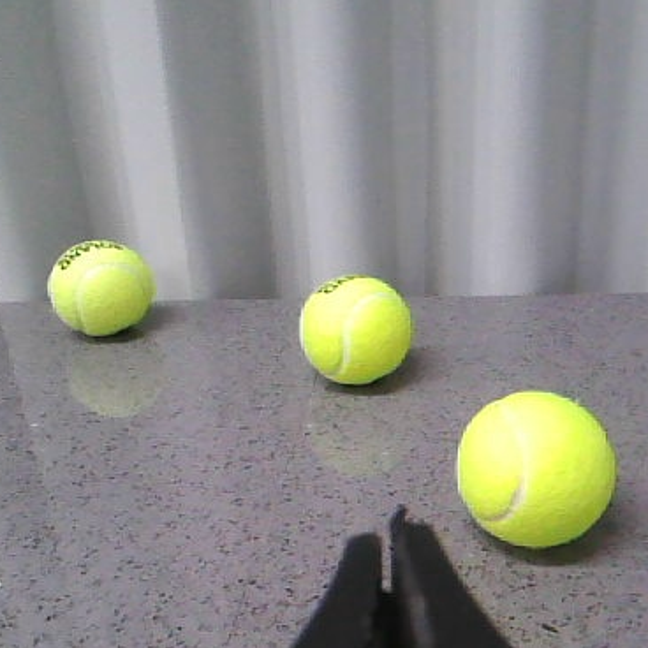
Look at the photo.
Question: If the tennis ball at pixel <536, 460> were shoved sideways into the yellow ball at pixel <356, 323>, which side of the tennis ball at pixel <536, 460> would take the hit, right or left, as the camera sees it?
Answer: Left

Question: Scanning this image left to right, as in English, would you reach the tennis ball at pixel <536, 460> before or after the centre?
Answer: After

